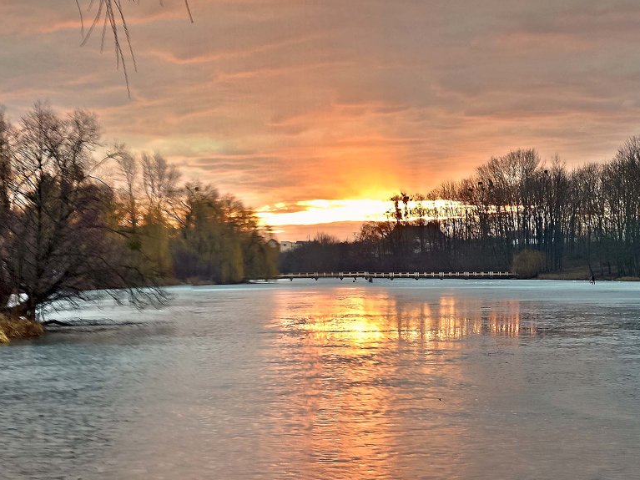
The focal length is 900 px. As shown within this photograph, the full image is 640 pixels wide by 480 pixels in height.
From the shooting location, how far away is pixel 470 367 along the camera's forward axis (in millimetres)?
17340

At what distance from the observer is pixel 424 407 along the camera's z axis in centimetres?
1244

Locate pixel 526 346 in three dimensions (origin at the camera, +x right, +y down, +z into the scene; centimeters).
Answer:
(494, 255, 2158)

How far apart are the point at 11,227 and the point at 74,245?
7.26ft

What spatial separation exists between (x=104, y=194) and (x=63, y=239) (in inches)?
82.2

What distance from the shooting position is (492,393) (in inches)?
539

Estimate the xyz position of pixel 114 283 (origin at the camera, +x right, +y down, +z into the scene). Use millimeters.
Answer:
(-7002, 1480, 30457)

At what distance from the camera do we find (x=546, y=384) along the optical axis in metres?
14.7

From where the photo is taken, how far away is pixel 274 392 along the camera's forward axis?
1417 cm

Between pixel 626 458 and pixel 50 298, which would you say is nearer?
pixel 626 458

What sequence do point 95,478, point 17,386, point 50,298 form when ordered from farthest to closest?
point 50,298, point 17,386, point 95,478

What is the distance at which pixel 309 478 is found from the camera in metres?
8.31

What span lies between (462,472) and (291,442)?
232 cm

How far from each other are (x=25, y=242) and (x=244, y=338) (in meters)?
9.35

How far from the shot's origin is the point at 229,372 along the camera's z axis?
1694 centimetres

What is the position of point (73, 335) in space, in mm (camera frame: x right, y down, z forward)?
(-7804, 3016, 28305)

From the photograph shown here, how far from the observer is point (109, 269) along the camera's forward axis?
3054 cm

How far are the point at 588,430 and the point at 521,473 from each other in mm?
2538

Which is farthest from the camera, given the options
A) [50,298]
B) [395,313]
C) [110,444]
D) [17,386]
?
[395,313]

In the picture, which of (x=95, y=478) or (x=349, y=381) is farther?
(x=349, y=381)

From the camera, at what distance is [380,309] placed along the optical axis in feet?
140

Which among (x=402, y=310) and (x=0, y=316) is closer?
(x=0, y=316)

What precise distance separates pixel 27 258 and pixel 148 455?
22694 millimetres
